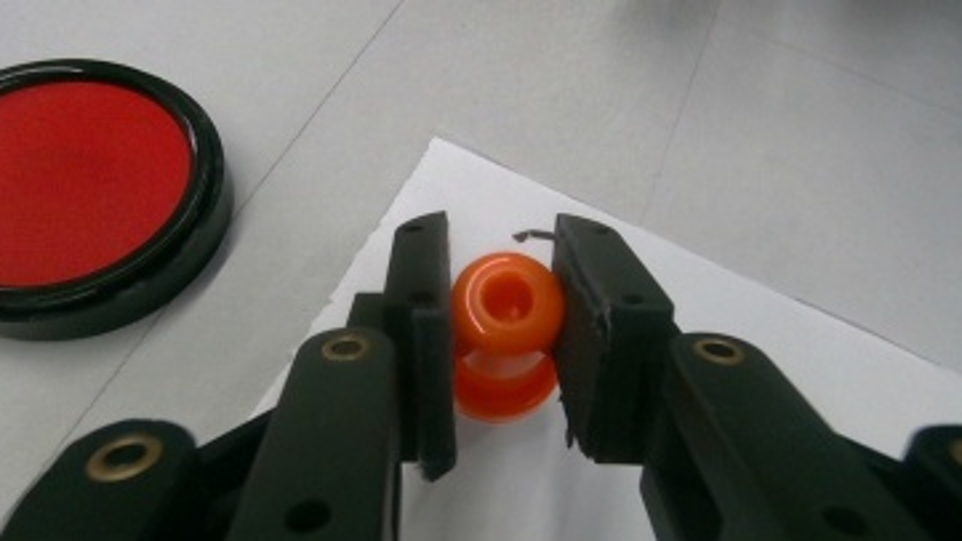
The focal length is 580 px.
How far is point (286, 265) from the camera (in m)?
0.134
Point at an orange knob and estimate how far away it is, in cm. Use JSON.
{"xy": [504, 289], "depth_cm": 10.3}
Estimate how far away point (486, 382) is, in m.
0.104
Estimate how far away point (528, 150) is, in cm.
15.8
